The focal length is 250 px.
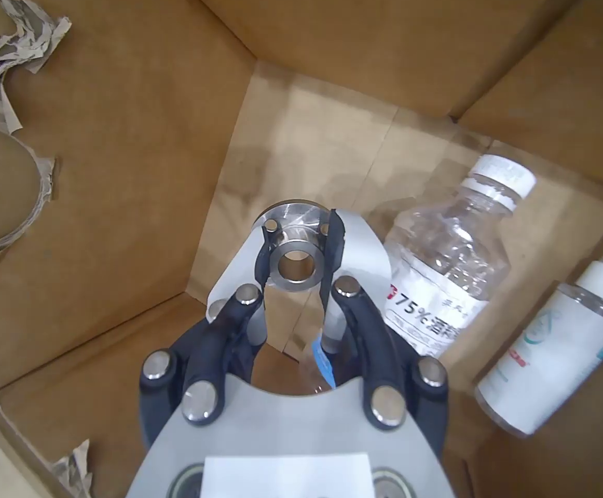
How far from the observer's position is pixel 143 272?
0.615ft

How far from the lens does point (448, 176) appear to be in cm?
15.6

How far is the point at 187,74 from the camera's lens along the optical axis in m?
0.135

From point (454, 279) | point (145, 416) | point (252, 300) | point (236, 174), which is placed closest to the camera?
point (145, 416)

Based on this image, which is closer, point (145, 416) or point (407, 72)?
point (145, 416)

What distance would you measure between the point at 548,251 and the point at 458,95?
0.113 meters

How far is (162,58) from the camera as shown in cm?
11.8

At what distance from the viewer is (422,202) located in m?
0.164

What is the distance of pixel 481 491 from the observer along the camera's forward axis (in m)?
0.162

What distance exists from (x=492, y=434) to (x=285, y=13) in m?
0.301

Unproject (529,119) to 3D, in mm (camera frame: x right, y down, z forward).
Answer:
(109, -62, 108)

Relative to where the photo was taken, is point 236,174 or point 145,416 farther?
point 236,174

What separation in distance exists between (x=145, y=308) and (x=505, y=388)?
0.264 metres

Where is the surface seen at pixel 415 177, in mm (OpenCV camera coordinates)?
(75, -47, 162)

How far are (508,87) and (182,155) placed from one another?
7.21 inches

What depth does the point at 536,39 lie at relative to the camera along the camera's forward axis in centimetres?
6.4

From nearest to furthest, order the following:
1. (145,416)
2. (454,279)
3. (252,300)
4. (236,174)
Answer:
(145,416), (252,300), (454,279), (236,174)

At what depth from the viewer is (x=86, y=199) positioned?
0.124 metres

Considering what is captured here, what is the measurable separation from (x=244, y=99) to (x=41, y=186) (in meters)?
0.140

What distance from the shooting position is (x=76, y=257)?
13.4 cm

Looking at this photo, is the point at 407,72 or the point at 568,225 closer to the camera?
the point at 407,72

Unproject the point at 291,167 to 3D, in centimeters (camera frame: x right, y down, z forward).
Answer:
(-0.9, -6.1, 18.6)

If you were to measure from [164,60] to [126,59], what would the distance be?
0.021m
